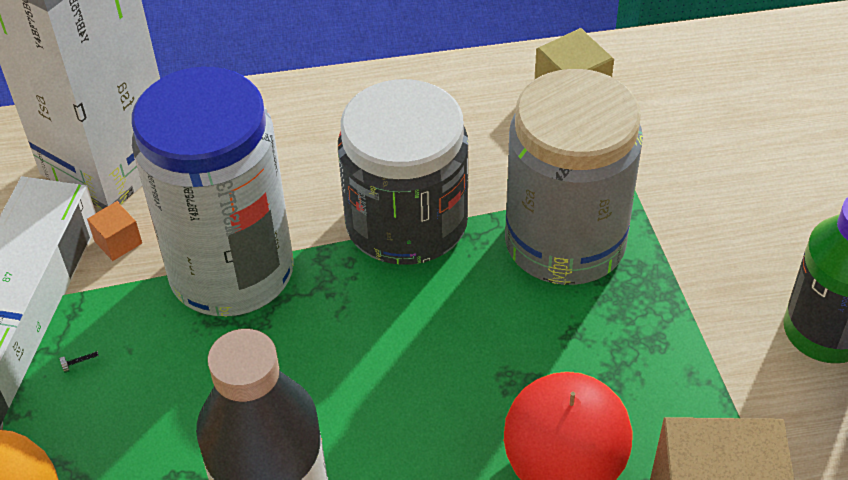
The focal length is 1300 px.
Query: What's the as-the-crow-flies distance from the jar at [404, 171] to the surface at [287, 152]?
a: 16.4 centimetres
b: 3.4 centimetres
c: 7.5 centimetres
Result: a
Query: Is the surface at [623, 251] nearer the camera than the bottle at [257, 416], or is it the reverse?
a: the bottle at [257, 416]
b: the surface at [623, 251]
Result: a
Query: Camera distance of the surface at [287, 152]?
a: 51.0 centimetres
b: 161.9 centimetres
c: 90.8 centimetres
d: 288.6 centimetres
Result: c
Query: Can you see whether the surface at [163, 67] or the bolt at [76, 360] is farther from the camera?
a: the bolt at [76, 360]
b: the surface at [163, 67]
Result: b
Query: I wonder if the surface at [14, 211] is further away from the camera than the surface at [543, 420].
a: Yes
b: No
Result: a
Query: Quick one: depth of the jar at [404, 171]?
a: 46.3 centimetres
b: 76.9 centimetres
c: 127.7 centimetres
d: 212.1 centimetres
Result: b
Query: Give an estimate of the distance between the surface at [529, 325] and the bolt at [76, 360].
a: 27.7 centimetres
b: 121.3 centimetres
c: 57.9 centimetres
d: 254.0 centimetres
Result: a
Query: Check: the surface at [830, 262] nearer than 200 centimetres to camera?
a: Yes
b: No
Result: a
